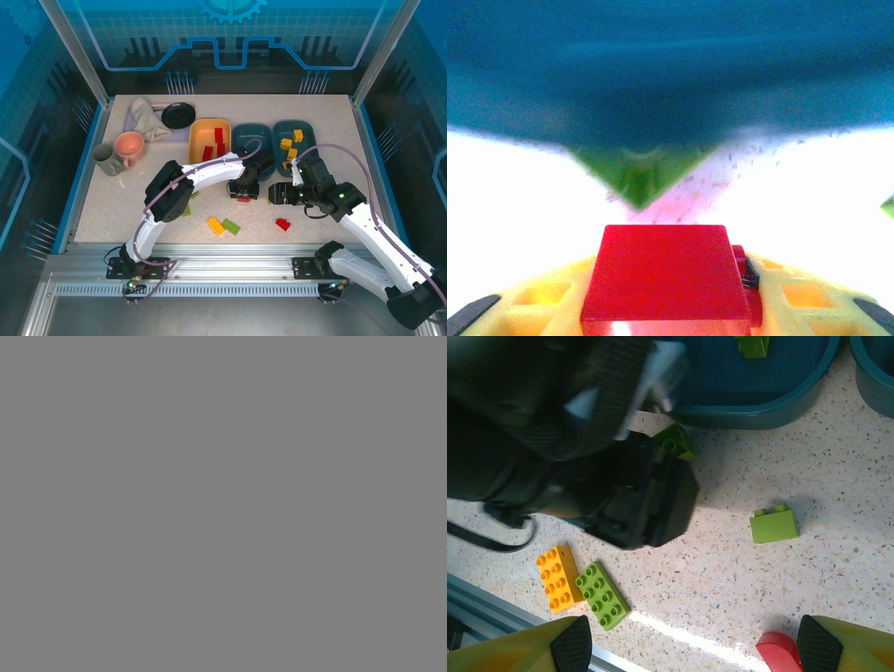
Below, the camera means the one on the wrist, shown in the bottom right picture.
[request] How far left or right of the fingertips is the lime green brick at 773,524? (in metres)
[reply] Right: 0.059 m
[request] Which way should the end effector shift to line up with the orange brick at 558,576, left or right?
[reply] Left
[request] remaining fingertip advance to the orange brick at 558,576? (in metres)
[reply] About 0.177 m
[request] How far ahead of the fingertips is the lime green brick at 773,524, measured along the gripper's pointing direction? (in metres)
[reply] About 0.123 m
